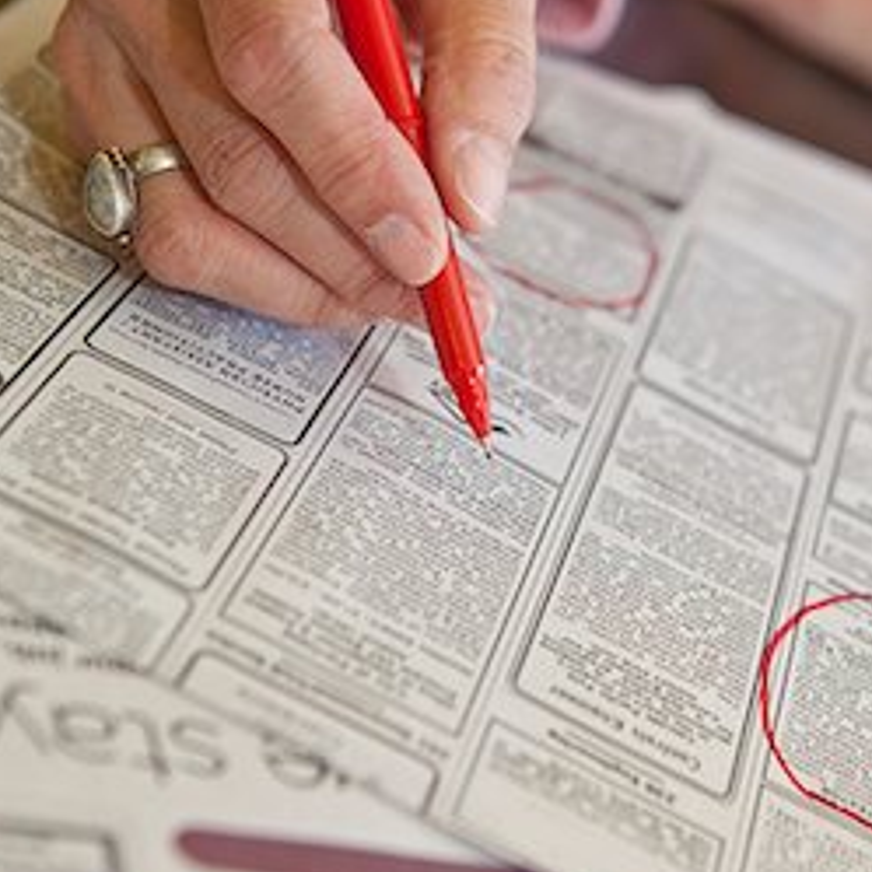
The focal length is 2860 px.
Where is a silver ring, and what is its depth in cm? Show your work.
Location: (124, 187)
Edges: (92, 229), (159, 145)
Size in pixels = √((159 - 92)² + (229 - 145)²) = 107 px
Real size ≈ 1.9 cm
Distance = focal length · real size / size in pixels = 2860 · 1.9 / 107 = 50.8 cm
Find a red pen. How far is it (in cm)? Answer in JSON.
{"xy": [376, 43], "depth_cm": 48.1}
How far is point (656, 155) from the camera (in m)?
0.613
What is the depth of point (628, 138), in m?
0.614
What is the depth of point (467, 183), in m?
0.477
